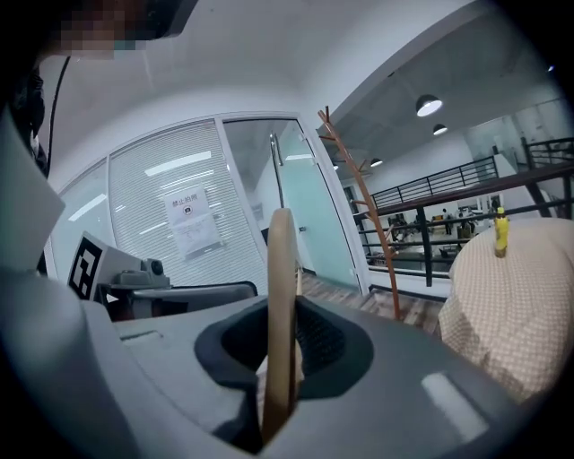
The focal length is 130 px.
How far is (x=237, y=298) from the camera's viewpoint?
108 mm

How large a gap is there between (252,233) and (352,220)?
1168 millimetres

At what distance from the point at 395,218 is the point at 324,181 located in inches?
329.59

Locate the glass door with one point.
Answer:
[308,207]

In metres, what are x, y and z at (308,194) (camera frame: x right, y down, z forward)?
(0.288, -0.476, 1.849)

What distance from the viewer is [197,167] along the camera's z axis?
0.944 metres

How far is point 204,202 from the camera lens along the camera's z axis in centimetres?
94.9

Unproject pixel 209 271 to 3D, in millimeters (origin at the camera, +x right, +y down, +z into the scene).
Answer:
(-591, 320, 922)

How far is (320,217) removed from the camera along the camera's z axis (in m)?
1.790

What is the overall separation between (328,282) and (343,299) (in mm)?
514

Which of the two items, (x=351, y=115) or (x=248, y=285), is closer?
(x=248, y=285)

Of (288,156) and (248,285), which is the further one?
(288,156)

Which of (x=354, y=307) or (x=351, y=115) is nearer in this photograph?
(x=354, y=307)

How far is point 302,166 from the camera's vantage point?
1.711 metres

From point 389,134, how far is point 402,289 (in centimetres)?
668.4

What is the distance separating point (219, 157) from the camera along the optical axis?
40.33 inches

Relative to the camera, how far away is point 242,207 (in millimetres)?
1074

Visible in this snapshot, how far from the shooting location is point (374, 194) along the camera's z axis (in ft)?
22.104
